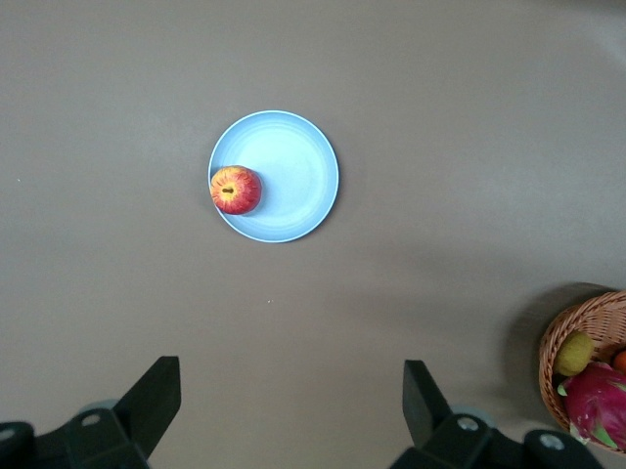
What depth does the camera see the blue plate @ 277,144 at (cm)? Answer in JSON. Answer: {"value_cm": 58.3}
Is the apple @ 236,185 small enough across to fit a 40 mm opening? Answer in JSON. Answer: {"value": false}
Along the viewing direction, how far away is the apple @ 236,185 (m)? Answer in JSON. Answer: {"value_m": 0.545}
